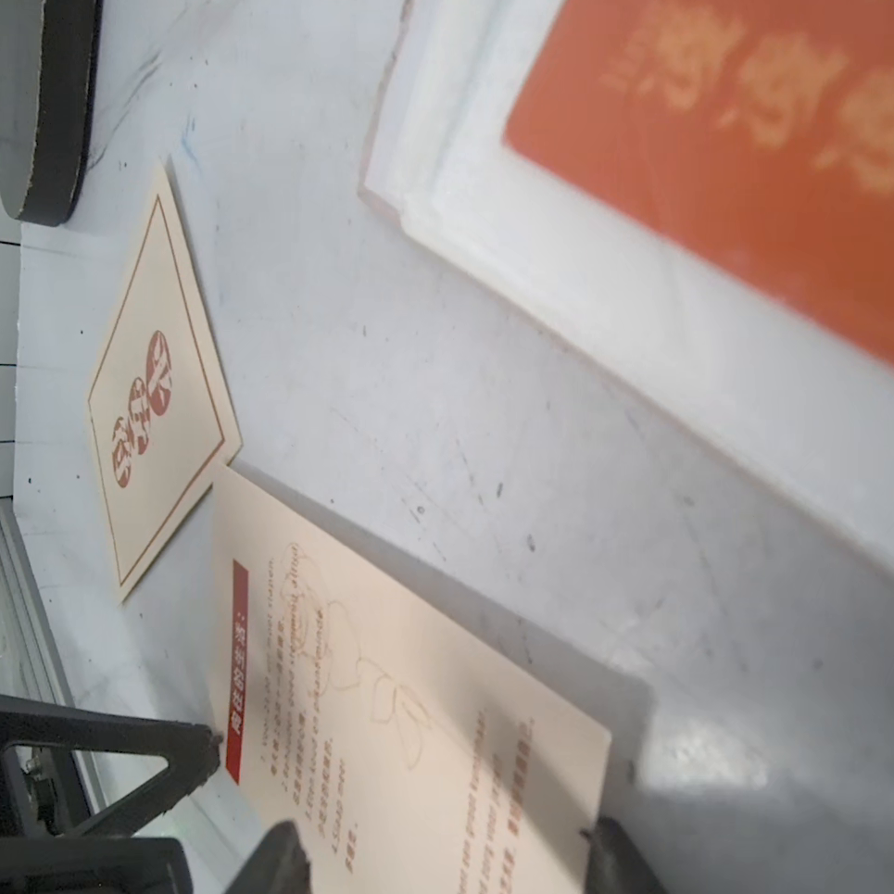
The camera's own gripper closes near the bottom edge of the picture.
Is the arm lined up on the cream card at (x=428, y=761), give or take 3 centimetres?
Answer:
Yep.
